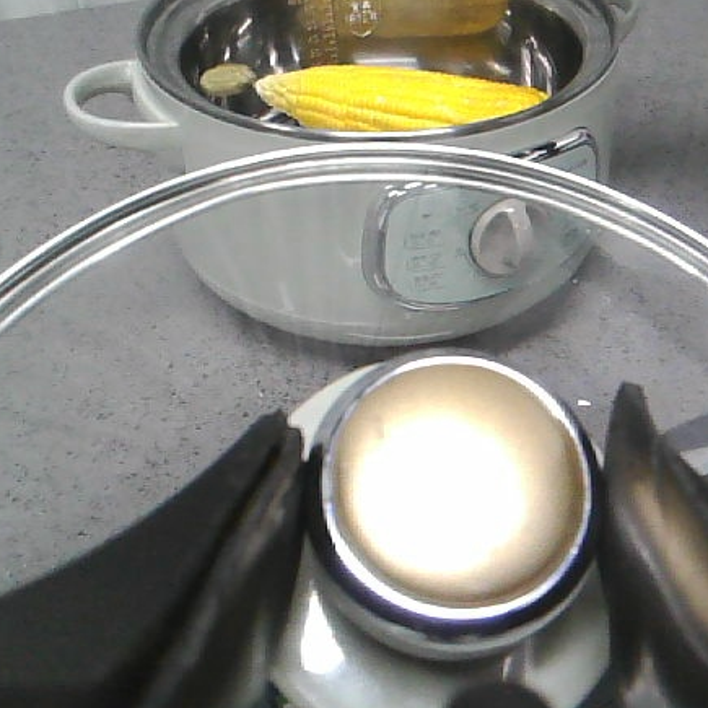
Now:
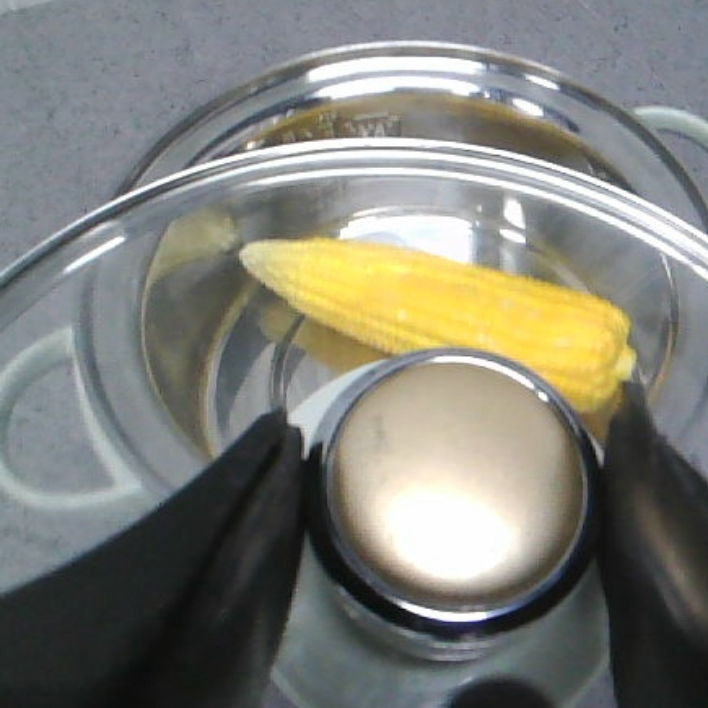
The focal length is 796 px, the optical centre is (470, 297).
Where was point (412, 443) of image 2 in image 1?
moved
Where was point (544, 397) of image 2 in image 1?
moved
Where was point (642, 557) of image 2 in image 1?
on the gripper
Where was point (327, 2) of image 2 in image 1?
hidden
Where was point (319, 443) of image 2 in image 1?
on the gripper
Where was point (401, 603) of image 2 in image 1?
moved
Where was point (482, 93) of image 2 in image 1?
out of view
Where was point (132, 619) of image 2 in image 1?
on the gripper
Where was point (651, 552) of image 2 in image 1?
on the gripper
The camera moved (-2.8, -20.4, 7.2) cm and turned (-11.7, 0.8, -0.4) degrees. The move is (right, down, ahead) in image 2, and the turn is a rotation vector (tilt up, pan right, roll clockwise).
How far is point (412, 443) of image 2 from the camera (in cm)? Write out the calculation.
Same point in image 1: it moved, so can't triangulate
Estimated depth ≈ 11.4 cm
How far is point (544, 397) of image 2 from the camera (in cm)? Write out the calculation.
Same point in image 1: it moved, so can't triangulate
Estimated depth ≈ 12.0 cm
